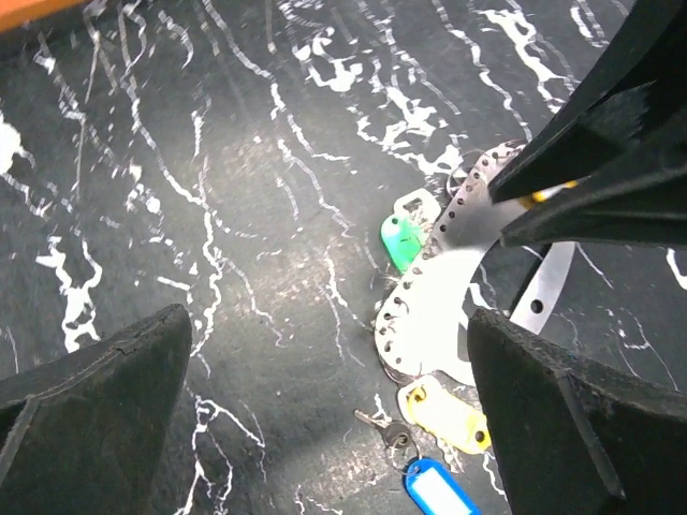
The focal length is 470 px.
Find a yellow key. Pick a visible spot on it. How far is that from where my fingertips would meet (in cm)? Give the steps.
Where the fingertips would meet: at (327, 317), depth ≈ 14.9 cm
Yellow key: at (433, 410), depth ≈ 24.5 cm
Forward = object depth − fingertip depth = 24.5 − 14.9 = 9.6 cm
Right of the fingertips ≈ 5.4 cm
Down from the fingertips ≈ 6.1 cm
Distance = √(forward² + right² + down²) = √(9.6² + 5.4² + 6.1²) = 12.6 cm
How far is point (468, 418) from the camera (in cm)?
24.8
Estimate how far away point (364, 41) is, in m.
0.295
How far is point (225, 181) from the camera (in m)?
0.260
